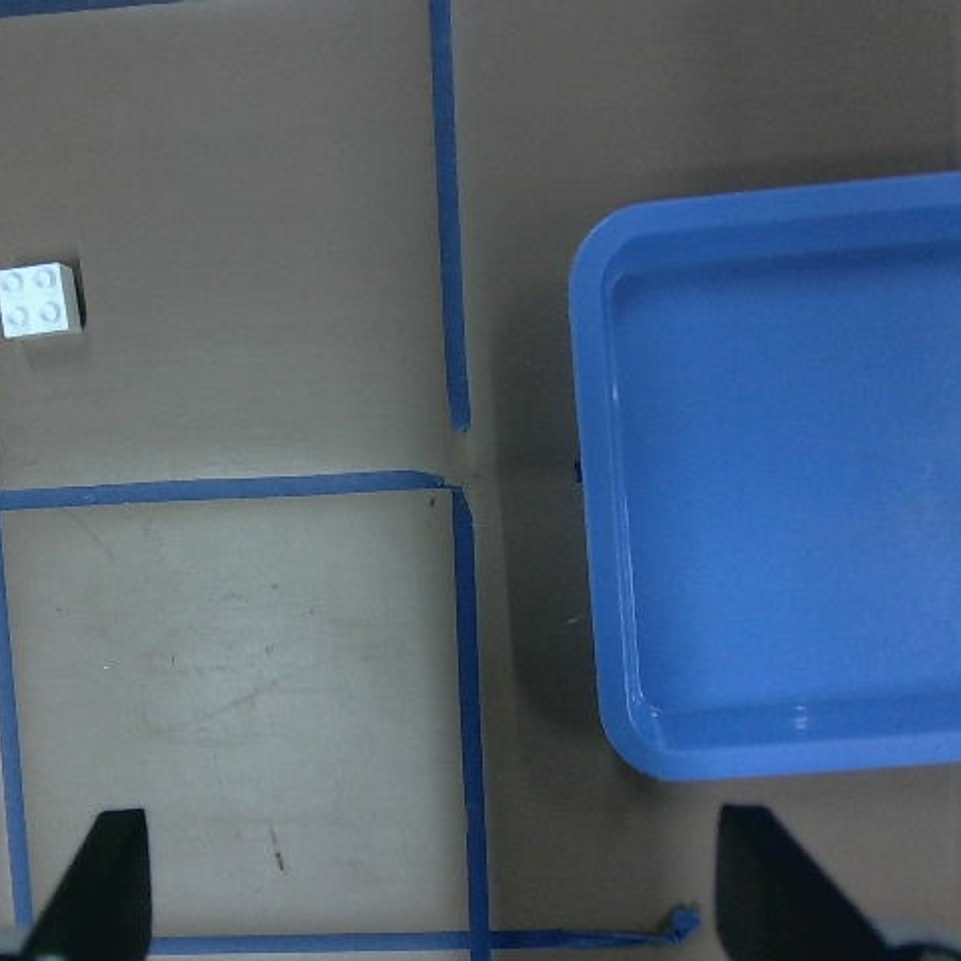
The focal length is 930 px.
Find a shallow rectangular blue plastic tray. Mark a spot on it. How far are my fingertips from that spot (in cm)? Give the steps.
Where the fingertips would meet: at (437, 817), depth ≈ 16.0 cm
Shallow rectangular blue plastic tray: at (789, 349), depth ≈ 44.5 cm
Forward = object depth − fingertip depth = 44.5 − 16.0 = 28.5 cm
Right of the fingertips ≈ 19.1 cm
Down from the fingertips ≈ -12.2 cm
Distance = √(forward² + right² + down²) = √(28.5² + 19.1² + (-12.2)²) = 36.4 cm
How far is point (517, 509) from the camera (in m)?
0.461
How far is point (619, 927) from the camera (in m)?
0.478
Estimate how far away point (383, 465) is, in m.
0.463
